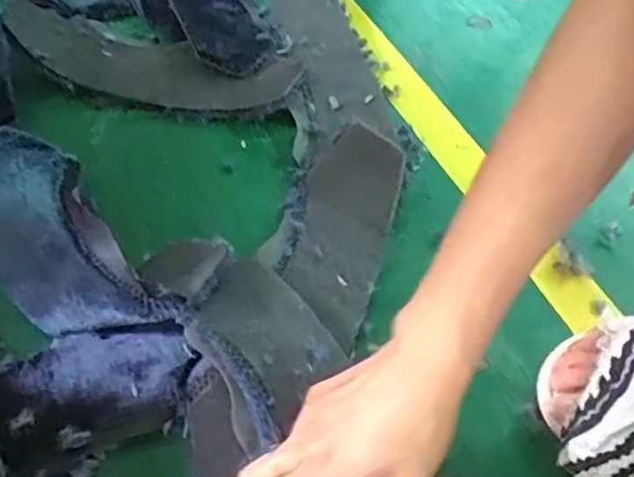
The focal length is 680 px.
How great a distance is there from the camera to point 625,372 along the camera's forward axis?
313 mm

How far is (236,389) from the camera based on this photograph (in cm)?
44.3

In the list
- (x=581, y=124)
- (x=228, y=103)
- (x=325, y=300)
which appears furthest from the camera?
(x=228, y=103)

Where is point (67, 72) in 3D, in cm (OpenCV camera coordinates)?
(-23.6, -15.7, 63.4)

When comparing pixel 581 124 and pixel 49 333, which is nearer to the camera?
pixel 581 124

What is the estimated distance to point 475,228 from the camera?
14.22 inches

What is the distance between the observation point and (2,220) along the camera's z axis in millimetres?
519

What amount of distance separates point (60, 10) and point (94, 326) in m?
0.381

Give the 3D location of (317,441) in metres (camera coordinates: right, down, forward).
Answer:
(0.000, 0.111, 0.370)

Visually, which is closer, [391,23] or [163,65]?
[163,65]

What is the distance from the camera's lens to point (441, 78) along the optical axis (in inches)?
27.71

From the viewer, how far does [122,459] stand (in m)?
0.448

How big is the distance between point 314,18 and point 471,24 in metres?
0.189

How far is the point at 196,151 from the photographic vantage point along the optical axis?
62.0cm

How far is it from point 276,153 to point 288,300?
0.604ft

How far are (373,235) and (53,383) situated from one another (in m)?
0.266

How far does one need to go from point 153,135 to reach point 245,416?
0.982 feet

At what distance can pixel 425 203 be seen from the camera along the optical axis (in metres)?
0.587

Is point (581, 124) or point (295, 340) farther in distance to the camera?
point (295, 340)

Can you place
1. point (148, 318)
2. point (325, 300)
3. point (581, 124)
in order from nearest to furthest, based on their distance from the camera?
point (581, 124) < point (148, 318) < point (325, 300)

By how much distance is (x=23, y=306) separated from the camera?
1.629ft

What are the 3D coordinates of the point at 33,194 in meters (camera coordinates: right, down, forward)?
(-0.226, -0.035, 0.531)

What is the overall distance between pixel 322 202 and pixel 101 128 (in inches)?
9.06
